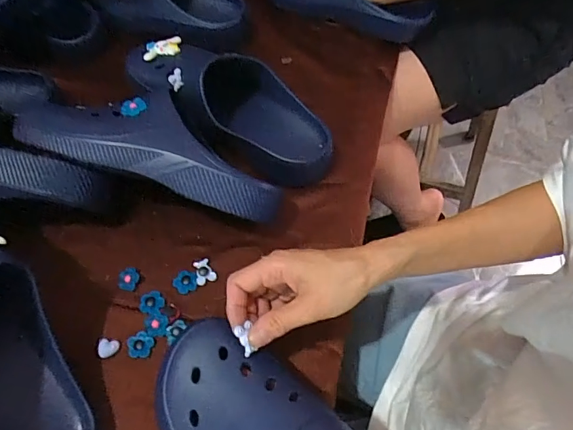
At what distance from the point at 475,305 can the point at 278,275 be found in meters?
0.300

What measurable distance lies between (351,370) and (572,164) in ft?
1.082

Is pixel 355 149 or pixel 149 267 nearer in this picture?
pixel 149 267

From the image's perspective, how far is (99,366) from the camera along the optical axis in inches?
16.68

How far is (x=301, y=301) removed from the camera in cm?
34.2

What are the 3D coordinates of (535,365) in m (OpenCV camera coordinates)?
(0.191, 0.115, 0.334)

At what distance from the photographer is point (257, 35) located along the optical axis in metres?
0.684

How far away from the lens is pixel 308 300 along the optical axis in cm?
34.0

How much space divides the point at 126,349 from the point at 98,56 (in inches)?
17.21

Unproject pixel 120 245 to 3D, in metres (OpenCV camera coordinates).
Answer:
(-0.190, 0.035, 0.499)

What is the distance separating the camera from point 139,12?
0.643 meters

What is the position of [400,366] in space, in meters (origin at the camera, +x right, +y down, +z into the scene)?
(0.135, 0.178, 0.513)

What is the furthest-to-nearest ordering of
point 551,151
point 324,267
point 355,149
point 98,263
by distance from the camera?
point 551,151, point 355,149, point 98,263, point 324,267

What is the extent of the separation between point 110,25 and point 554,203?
61.7 centimetres

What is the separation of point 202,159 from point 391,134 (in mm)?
420

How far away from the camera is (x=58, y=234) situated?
0.501 m

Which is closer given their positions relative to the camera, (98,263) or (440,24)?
(98,263)

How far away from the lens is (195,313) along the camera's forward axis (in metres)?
0.447

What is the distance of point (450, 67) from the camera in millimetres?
703

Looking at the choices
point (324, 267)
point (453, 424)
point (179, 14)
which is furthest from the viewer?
point (179, 14)

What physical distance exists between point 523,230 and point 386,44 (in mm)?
402

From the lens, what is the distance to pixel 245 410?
1.099 ft

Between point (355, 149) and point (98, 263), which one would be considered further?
point (355, 149)
